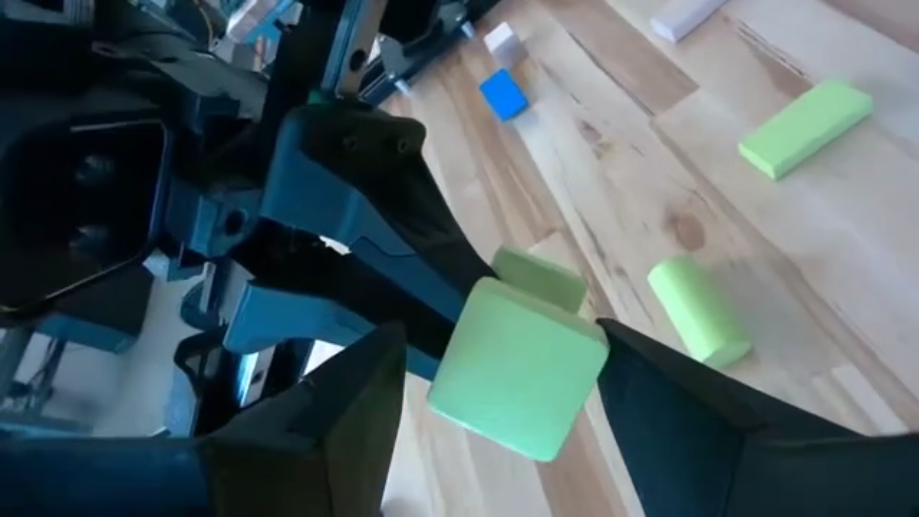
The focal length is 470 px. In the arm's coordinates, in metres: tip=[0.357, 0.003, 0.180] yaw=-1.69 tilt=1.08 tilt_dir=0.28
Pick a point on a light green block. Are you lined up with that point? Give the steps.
Light green block: at (827, 109)
Going straight down, the gripper lands at: (505, 343)
Gap right in the picture: about 0.123 m
Gap up in the picture: about 0.178 m
Picture right, in the arm's axes = (cos(yaw), sin(yaw)) = (cos(-1.69), sin(-1.69)) = (-0.119, -0.993)
Picture up, in the arm's axes = (-sin(yaw), cos(yaw)) = (0.993, -0.119)
Move = gap right * picture right + gap up * picture up = 0.123 * (-0.119, -0.993) + 0.178 * (0.993, -0.119) = (0.162, -0.143) m
Target = tip + move = (0.357, 0.003) + (0.162, -0.143) = (0.519, -0.140) m
Distance to move = sqrt(0.162^2 + (-0.143)^2) = 0.216 m
Lined up (within 0.02 m)? 0.216 >= 0.02, so no
